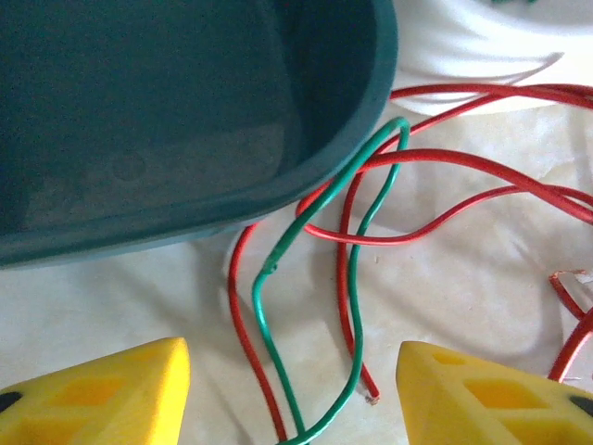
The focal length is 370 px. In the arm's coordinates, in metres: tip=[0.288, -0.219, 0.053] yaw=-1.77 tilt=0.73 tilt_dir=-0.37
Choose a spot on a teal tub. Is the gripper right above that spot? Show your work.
Teal tub: pixel (185, 120)
Going straight down, the gripper lands at: (276, 349)
Error right in the image ≈ -0.038 m
Error up in the image ≈ 0.085 m
Image right, in the arm's axes = (cos(yaw), sin(yaw)) = (cos(-1.77), sin(-1.77)) = (-0.198, -0.980)
Image up, in the arm's axes = (-sin(yaw), cos(yaw)) = (0.980, -0.198)
Move = error right * image right + error up * image up = -0.038 * (-0.198, -0.980) + 0.085 * (0.980, -0.198) = (0.091, 0.020) m
New position = tip + move = (0.288, -0.219) + (0.091, 0.020) = (0.379, -0.199) m
Length of the move = sqrt(0.091^2 + 0.020^2) = 0.093 m
Lined up (within 0.02 m)? 0.093 >= 0.02, so no
